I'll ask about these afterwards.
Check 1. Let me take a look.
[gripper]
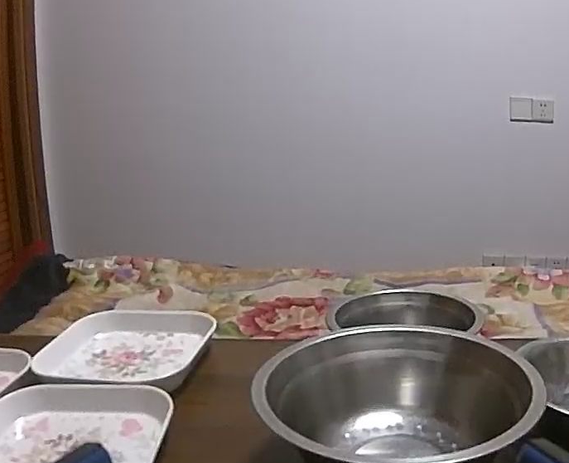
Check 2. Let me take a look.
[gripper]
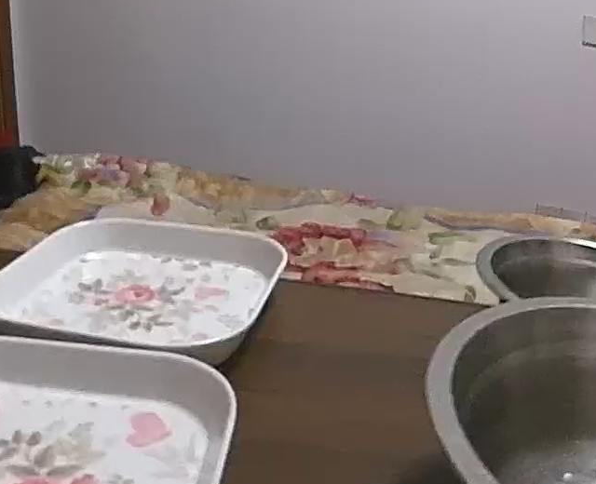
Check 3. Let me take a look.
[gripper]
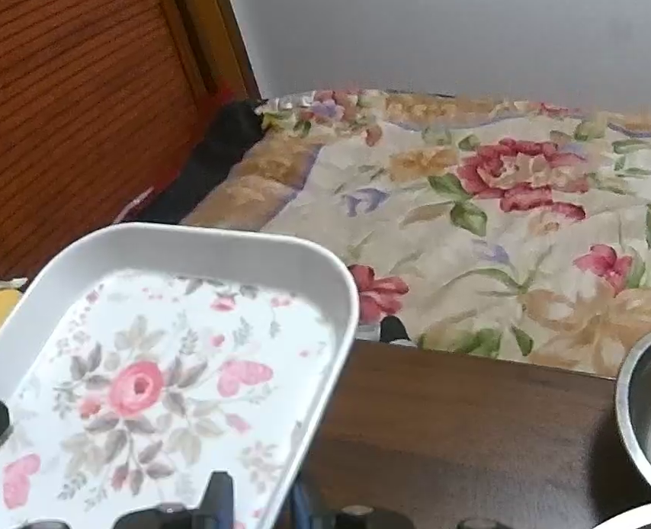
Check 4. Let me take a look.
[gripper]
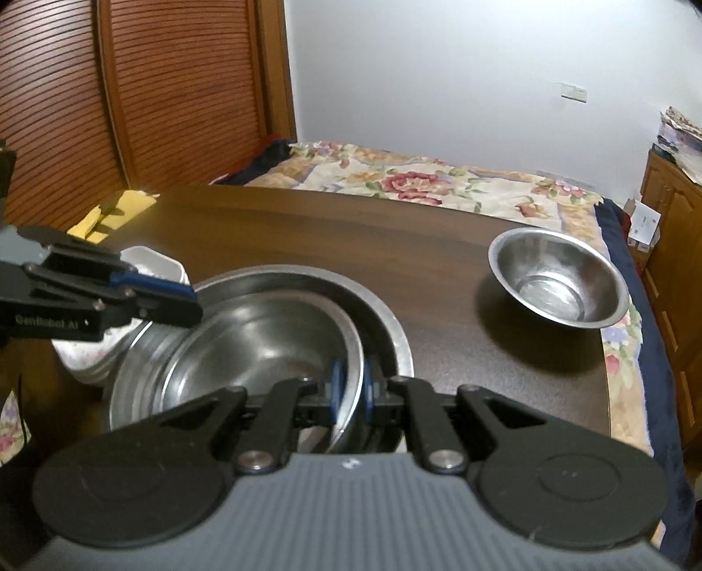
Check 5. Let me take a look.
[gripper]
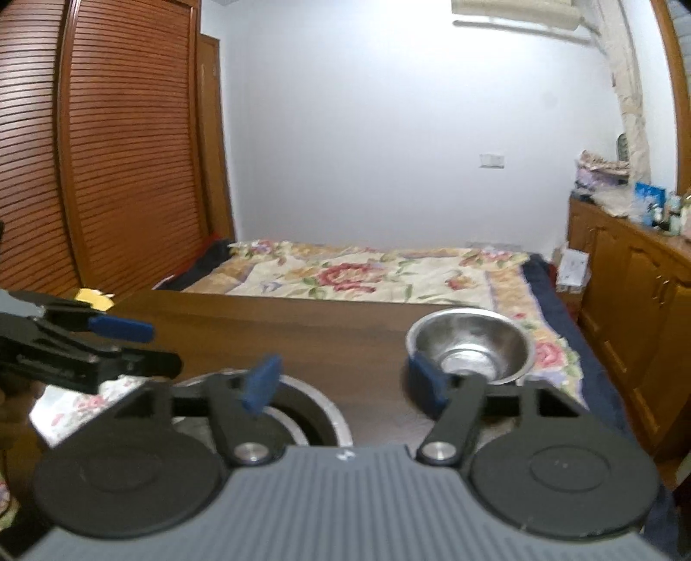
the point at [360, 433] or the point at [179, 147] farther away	point at [179, 147]
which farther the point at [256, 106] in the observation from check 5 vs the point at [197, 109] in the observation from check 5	point at [256, 106] in the observation from check 5
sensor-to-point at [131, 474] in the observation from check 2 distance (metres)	0.22
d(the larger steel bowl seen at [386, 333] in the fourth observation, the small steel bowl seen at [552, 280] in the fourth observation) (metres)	0.21
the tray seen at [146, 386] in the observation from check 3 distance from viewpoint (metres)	0.18
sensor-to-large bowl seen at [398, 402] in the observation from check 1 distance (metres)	0.39
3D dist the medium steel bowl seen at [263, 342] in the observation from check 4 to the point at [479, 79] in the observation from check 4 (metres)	2.00
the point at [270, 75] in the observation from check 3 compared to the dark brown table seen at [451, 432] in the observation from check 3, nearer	dark brown table seen at [451, 432] in the observation from check 3
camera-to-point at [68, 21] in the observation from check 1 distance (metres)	2.26
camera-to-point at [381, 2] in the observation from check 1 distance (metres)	2.09
